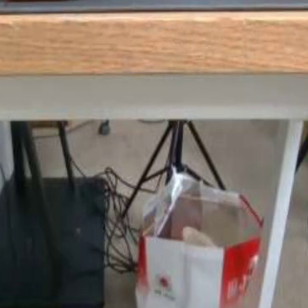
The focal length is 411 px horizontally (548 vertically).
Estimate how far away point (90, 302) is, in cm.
115.2
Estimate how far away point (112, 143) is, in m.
2.165
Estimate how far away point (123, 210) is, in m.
1.615
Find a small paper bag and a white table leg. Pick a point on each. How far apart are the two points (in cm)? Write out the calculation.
Small paper bag: at (195, 287), depth ≈ 99.5 cm
White table leg: at (270, 245), depth ≈ 94.4 cm
Difference in the image plane ≈ 18.2 cm
Depth difference = 99.5 − 94.4 = 5.1 cm
Straight-line distance = √(difference in the image plane² + depth difference²) = √(18.2² + 5.1²) = 18.9 cm
